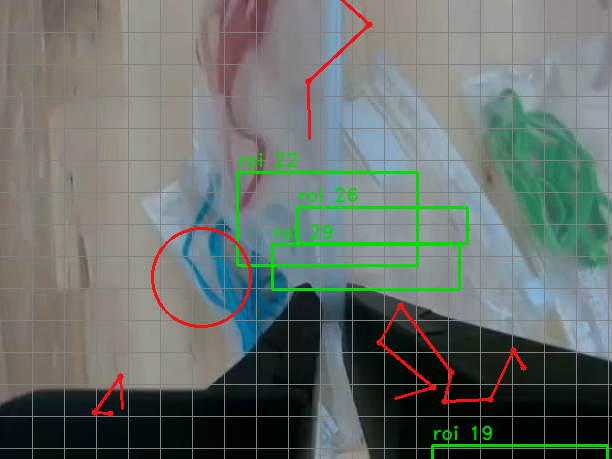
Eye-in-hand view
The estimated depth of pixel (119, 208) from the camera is 9 inches.
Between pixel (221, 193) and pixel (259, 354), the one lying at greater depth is pixel (221, 193).
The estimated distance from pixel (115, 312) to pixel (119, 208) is 2 inches.
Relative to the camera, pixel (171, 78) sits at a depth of 9 inches.
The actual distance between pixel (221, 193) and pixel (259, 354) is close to 6 inches.
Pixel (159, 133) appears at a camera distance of 9 inches.
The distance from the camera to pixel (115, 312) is 8 inches.
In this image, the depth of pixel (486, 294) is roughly 9 inches.
